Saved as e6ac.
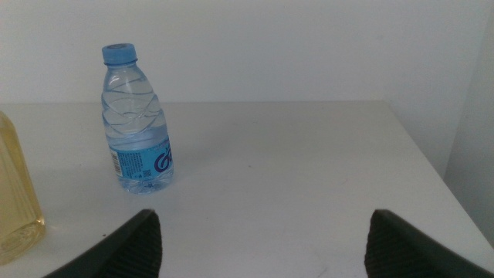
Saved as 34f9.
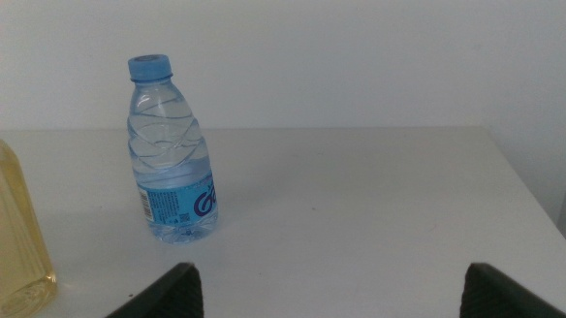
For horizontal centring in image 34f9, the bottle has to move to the right.
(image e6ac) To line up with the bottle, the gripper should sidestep left.
